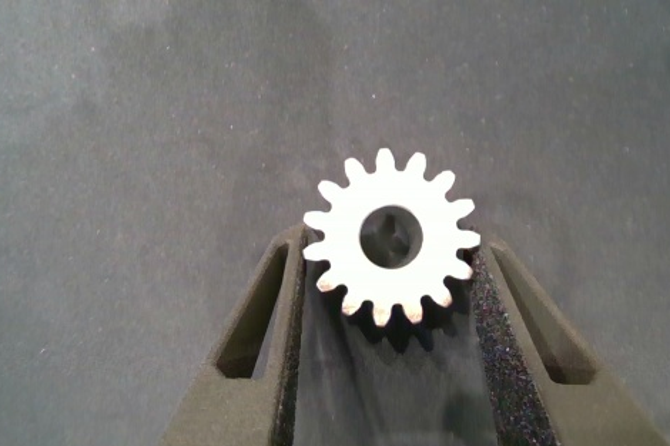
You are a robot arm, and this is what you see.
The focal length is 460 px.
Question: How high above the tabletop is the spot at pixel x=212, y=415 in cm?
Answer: 7 centimetres

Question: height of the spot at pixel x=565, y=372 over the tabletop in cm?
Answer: 5 centimetres

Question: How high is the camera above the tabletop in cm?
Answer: 14 centimetres

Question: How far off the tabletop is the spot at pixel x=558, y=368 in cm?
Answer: 5 centimetres

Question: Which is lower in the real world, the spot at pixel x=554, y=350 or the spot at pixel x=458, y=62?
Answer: the spot at pixel x=458, y=62

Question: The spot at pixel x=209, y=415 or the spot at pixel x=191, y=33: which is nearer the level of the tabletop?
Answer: the spot at pixel x=191, y=33

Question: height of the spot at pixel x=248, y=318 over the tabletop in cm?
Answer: 5 centimetres

